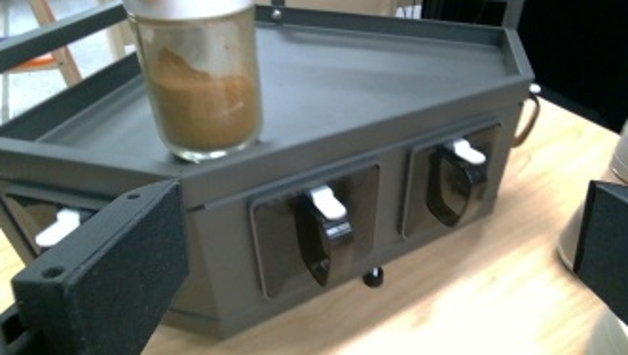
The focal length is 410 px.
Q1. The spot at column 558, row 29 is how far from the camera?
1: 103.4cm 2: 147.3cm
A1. 1: 103.4cm

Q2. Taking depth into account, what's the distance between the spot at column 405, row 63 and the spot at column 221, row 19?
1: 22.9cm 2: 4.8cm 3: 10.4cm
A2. 1: 22.9cm

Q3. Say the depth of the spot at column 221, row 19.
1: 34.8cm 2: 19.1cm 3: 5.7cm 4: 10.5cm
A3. 2: 19.1cm

